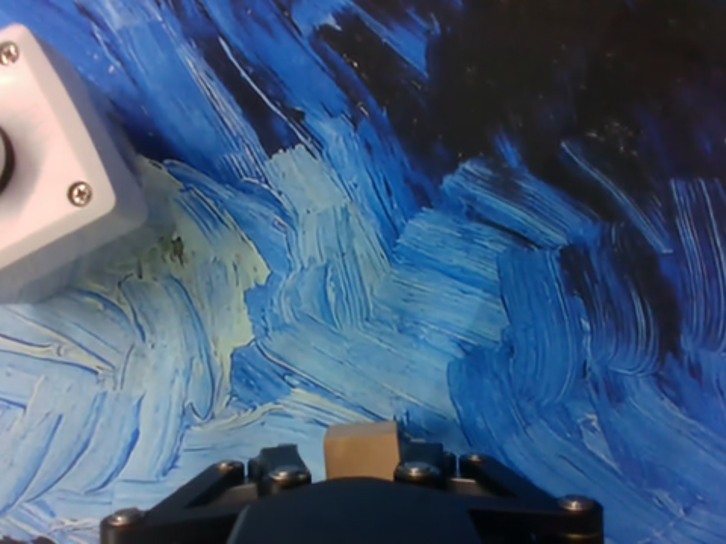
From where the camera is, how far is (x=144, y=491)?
0.282 metres

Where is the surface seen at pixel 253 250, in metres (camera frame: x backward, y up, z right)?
(-0.287, 0.009, -0.046)

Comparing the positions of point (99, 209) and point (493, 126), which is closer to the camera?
point (99, 209)

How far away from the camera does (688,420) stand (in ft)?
0.936

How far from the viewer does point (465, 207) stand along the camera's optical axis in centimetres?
28.9

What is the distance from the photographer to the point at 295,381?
0.934 ft

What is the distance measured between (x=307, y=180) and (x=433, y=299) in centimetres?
7.3

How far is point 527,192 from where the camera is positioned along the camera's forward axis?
0.289m

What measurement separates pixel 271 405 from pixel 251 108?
0.413 feet

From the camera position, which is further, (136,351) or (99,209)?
(136,351)

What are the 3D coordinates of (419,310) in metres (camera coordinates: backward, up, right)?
(-0.287, -0.016, 0.024)

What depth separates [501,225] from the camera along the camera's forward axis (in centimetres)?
28.8

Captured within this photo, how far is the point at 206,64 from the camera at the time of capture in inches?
11.46

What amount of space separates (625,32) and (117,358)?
25.5cm

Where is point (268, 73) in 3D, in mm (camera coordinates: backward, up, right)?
(-291, 85, -40)

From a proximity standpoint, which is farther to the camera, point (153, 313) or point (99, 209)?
point (153, 313)

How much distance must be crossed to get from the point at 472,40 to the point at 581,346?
138mm

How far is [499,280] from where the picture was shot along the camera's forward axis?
0.286m

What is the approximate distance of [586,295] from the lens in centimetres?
28.7

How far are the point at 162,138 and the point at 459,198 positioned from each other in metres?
0.128

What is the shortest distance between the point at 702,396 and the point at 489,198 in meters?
0.121
